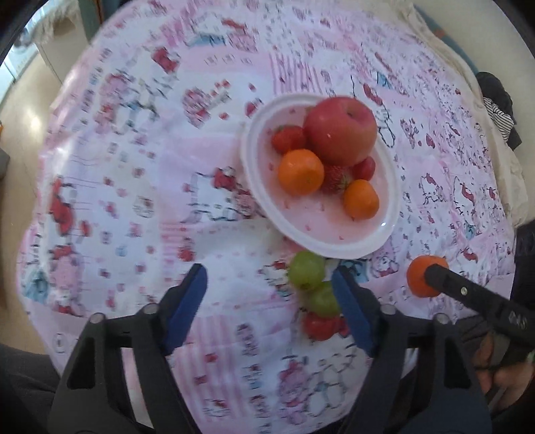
Which of the two, the orange near (301, 172) or the green grape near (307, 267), is wider in reality?
=> orange
Which direction, right or left, gets the patterned cloth near (143, 192) over to the tomato near (363, 171)?
=> right
In camera-relative terms, what left/right, up/down and forward/back movement carries the tomato near (363, 171) to the position of the orange near (301, 172)? (Unit: mm)
=> left by 82, down by 14, back by 45
